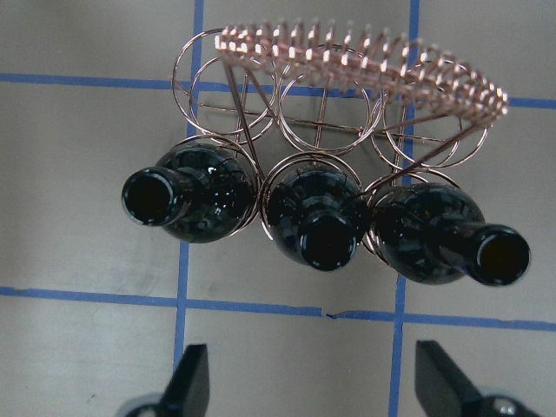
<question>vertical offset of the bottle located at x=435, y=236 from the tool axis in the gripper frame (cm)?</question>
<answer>3.4 centimeters up.</answer>
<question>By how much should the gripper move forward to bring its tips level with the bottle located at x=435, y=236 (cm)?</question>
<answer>8.5 centimeters.</answer>
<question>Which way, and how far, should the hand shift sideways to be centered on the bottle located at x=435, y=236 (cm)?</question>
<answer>8.1 centimeters to the right.</answer>
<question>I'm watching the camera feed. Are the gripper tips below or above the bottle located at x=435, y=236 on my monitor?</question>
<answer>Below.</answer>
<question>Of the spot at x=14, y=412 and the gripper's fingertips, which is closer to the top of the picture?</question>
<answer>The gripper's fingertips.</answer>
